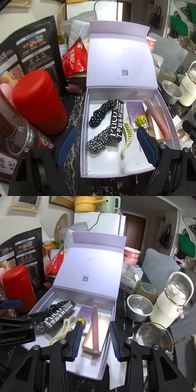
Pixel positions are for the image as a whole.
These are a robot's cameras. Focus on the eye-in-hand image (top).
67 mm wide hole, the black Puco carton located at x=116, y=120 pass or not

Yes.

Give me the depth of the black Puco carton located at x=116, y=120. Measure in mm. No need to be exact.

204 mm.

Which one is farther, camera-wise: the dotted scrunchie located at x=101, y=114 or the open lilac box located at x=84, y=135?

The dotted scrunchie.

